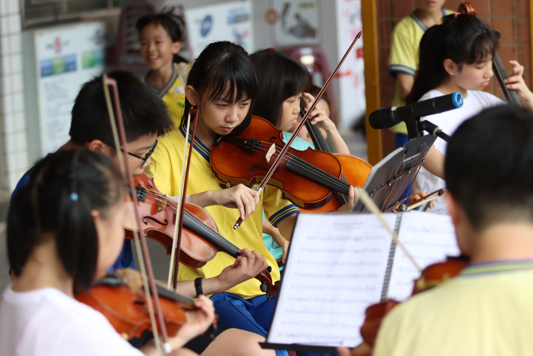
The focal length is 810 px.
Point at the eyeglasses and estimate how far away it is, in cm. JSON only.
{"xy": [139, 157], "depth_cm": 191.3}
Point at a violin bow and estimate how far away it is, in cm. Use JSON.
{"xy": [300, 125], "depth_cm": 219.4}
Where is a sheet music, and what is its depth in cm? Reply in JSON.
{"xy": [331, 279], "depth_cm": 162.6}
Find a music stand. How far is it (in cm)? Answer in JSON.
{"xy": [395, 174], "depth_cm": 185.7}
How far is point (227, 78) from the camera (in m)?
2.15
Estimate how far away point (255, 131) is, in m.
2.34
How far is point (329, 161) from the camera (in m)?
2.33
